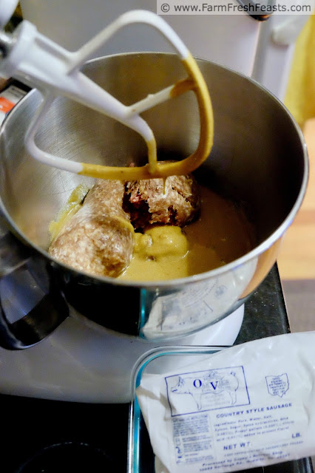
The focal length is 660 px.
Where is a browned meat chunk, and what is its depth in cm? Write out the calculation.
Position in the image: (97, 233)
Opposite edges: (83, 270), (117, 181)
Span in the image = √((117 − 83)² + (270 − 181)²) = 95 px
Physical span ≈ 7.8 cm
Distance from the camera = focal length × physical span ÷ span in the image = 660 × 7.8 ÷ 95 = 54.2 cm
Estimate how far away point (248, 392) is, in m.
0.472
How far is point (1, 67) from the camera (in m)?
0.393
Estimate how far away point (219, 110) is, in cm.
56.8
